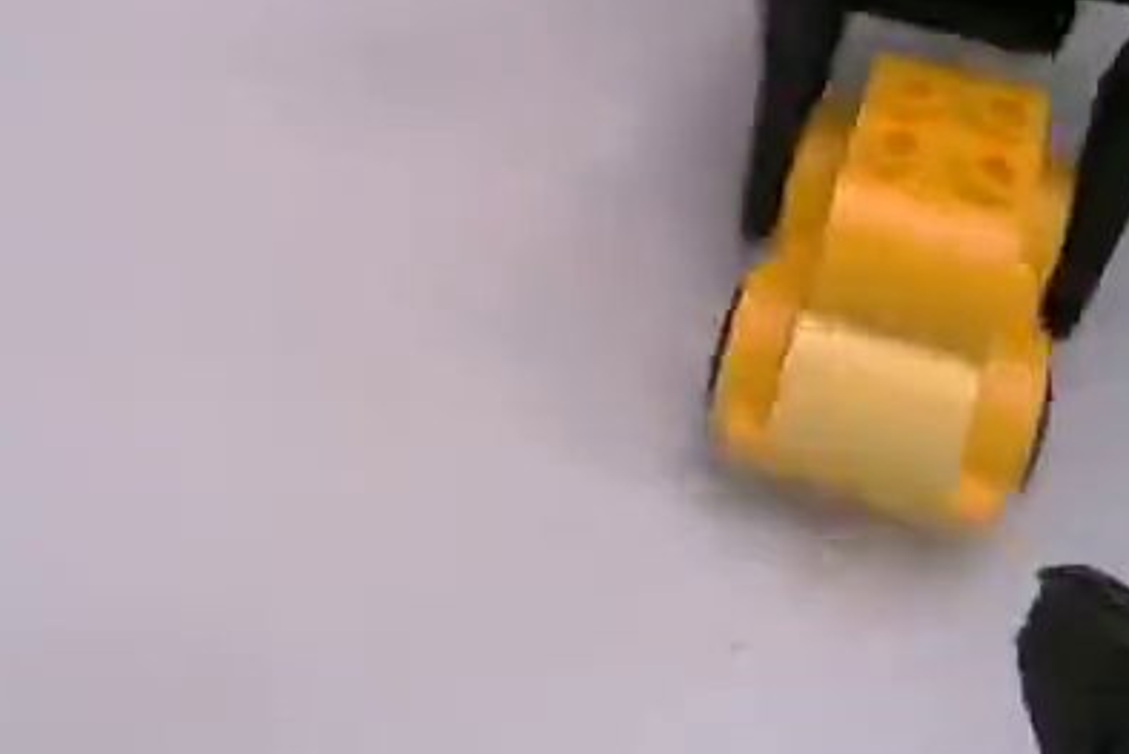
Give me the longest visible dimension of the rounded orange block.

0.085 m

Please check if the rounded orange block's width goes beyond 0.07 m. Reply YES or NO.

NO

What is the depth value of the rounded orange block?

0.198 m

